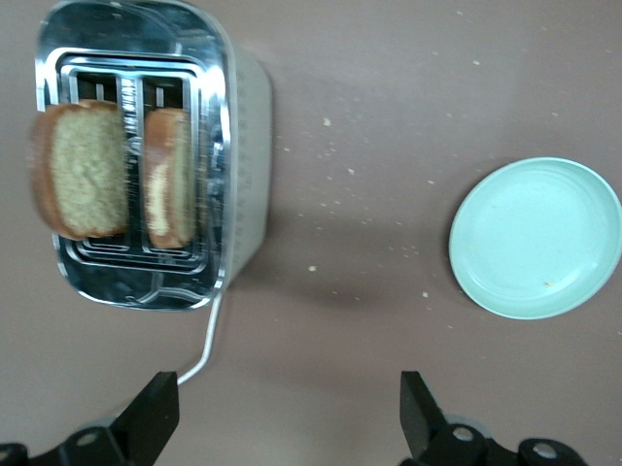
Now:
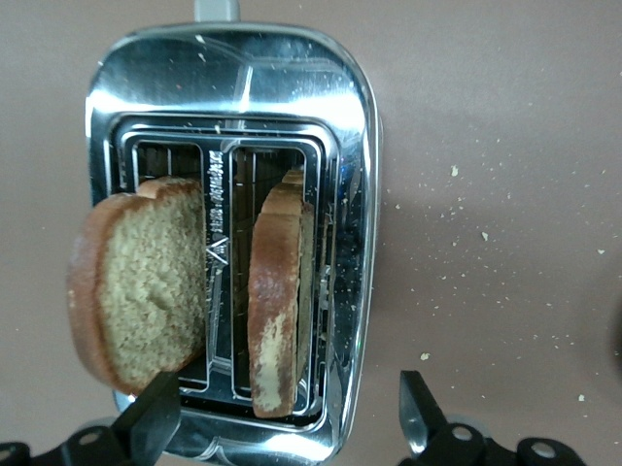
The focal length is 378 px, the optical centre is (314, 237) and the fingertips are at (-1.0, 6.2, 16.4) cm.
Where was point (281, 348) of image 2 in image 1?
[164, 186]
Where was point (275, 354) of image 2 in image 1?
[160, 190]
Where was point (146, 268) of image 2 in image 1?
[81, 153]
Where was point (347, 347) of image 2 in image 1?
[220, 209]
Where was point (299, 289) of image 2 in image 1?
[179, 161]
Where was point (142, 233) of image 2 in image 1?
[78, 128]
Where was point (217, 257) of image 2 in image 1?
[130, 150]
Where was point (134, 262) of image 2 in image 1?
[73, 146]
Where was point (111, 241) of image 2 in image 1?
[56, 126]
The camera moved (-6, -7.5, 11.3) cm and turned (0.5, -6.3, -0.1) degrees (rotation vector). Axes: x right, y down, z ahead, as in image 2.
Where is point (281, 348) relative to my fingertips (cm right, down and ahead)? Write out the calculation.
Match in image 1: (164, 186)
Lens distortion: small
With the camera's turn undone = (164, 186) rotated by (-0.5, 6.3, 0.1) degrees = (210, 191)
Shift in y = 191 - 348 = -157 px
Pixels from centre = 191 - 237 = -46 px
Depth = (focal length * move down - pixels from centre * move ahead) / shift = (378 * (-7.5) - (-46) * 11.3) / (-157) = (-2835 - (-519.8)) / (-157) = -2315.2 / (-157) = 14.7 cm
Right of the camera = (x - centre x) * depth / focal length = (281 - 314) * 14.7 / 378 = -1.3 cm
Down from the camera = (y - centre y) * depth / focal length = (348 - 237) * 14.7 / 378 = 4.3 cm
Offset = (right, down, depth) - fingertips = (-1.3, 4.3, 14.7) - (-1.0, 6.2, 16.4) = (-0.3, -1.9, -1.7) cm
Between the fingers? no
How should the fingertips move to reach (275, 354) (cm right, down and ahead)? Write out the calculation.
Match in image 1: (160, 190)
Lens distortion: small
With the camera's turn undone = (160, 190) rotated by (-0.5, 6.3, 0.1) degrees = (207, 195)
Shift in y = 195 - 354 = -159 px
Pixels from centre = 195 - 237 = -42 px
Depth = (focal length * move down - pixels from centre * move ahead) / shift = (378 * (-7.5) - (-42) * 11.3) / (-159) = (-2835 - (-474.6)) / (-159) = -2360.4 / (-159) = 14.8 cm
Right of the camera = (x - centre x) * depth / focal length = (275 - 314) * 14.8 / 378 = -1.5 cm
Down from the camera = (y - centre y) * depth / focal length = (354 - 237) * 14.8 / 378 = 4.6 cm
Offset = (right, down, depth) - fingertips = (-1.5, 4.6, 14.8) - (-1.0, 6.2, 16.4) = (-0.5, -1.6, -1.6) cm
Between the fingers? maybe
